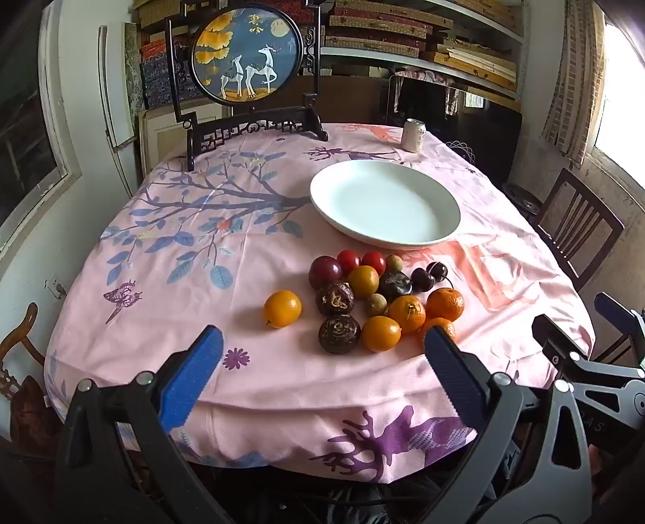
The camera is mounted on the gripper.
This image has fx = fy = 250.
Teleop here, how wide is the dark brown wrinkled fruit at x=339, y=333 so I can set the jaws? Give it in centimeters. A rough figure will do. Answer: 4 centimeters.
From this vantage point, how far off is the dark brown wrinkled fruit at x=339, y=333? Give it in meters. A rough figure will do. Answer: 0.22 meters.
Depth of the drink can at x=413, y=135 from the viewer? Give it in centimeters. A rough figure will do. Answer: 59 centimeters.
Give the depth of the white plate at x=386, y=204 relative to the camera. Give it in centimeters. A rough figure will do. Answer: 41 centimeters.
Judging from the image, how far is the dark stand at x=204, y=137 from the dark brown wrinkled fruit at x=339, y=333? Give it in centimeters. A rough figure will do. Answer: 60 centimeters.
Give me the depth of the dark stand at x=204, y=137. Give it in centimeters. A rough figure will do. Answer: 55 centimeters.
